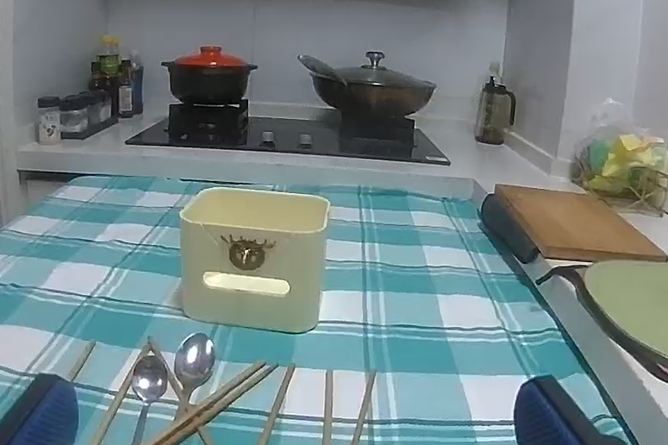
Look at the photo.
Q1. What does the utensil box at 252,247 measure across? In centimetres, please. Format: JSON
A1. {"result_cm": 15.8}

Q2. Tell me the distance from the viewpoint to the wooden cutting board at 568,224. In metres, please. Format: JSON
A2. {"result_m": 0.750}

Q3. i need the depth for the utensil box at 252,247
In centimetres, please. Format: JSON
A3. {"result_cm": 55.9}

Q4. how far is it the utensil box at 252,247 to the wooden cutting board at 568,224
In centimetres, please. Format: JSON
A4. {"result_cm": 51.1}

